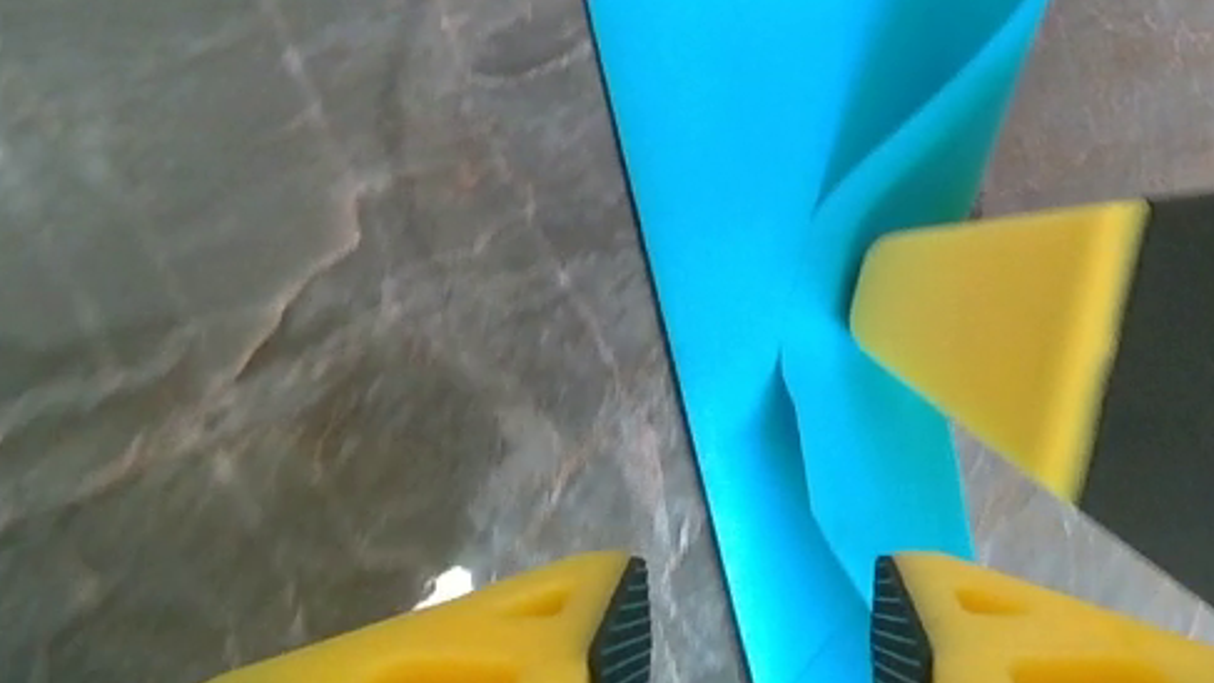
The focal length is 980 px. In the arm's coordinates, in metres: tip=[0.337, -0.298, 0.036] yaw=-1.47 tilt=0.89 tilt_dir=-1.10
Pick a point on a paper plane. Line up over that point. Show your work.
Paper plane: pixel (761, 185)
Where the gripper would land: (597, 522)
Offset right in the picture ≈ 0.026 m
Offset up in the picture ≈ 0.036 m
Picture right, in the arm's axes = (cos(yaw), sin(yaw)) = (cos(-1.47), sin(-1.47)) = (0.101, -0.995)
Picture up, in the arm's axes = (-sin(yaw), cos(yaw)) = (0.995, 0.101)
Move = offset right × picture right + offset up × picture up = 0.026 × (0.101, -0.995) + 0.036 × (0.995, 0.101) = (0.038, -0.022) m
New position = tip + move = (0.337, -0.298) + (0.038, -0.022) = (0.375, -0.320) m
Length of the move = √(0.038² + (-0.022)²) = 0.044 m
Already lined up (within 0.02 m)? 0.044 ≥ 0.02, so no
